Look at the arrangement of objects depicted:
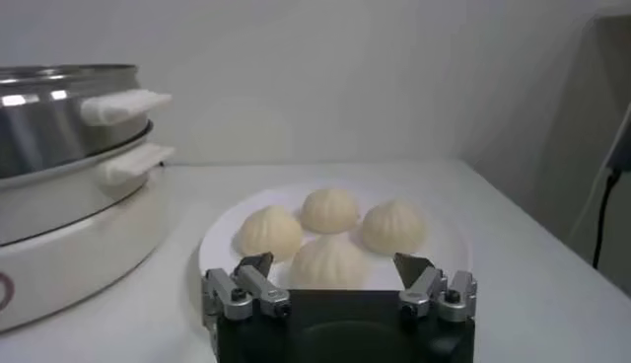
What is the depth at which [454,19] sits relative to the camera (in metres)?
0.553

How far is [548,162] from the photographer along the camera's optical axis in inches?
25.93

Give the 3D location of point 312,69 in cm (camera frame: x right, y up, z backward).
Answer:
(-1.3, 20.7, -59.0)

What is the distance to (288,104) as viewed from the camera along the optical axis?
0.615 meters

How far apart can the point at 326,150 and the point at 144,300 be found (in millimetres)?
416

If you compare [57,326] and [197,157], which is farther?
[197,157]

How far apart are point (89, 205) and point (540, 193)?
796 mm

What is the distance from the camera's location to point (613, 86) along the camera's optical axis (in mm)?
595

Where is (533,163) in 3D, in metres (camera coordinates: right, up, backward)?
(0.443, 0.040, -0.660)

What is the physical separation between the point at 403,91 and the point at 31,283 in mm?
584

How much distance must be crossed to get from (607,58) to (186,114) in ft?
2.568

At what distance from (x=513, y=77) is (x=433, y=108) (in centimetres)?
15.2

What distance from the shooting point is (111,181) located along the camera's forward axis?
1.031ft

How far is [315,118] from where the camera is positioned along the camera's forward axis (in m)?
0.626

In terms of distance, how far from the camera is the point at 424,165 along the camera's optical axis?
2.246 feet

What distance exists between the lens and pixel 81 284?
32.3cm

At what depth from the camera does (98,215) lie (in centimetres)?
33.0

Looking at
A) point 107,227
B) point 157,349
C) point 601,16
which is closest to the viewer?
point 157,349

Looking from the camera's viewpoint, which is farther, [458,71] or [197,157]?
[197,157]

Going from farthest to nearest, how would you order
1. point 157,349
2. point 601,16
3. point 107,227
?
point 601,16
point 107,227
point 157,349

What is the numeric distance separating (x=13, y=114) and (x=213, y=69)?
381 millimetres

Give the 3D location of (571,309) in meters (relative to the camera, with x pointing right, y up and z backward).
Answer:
(0.278, -0.139, -0.352)
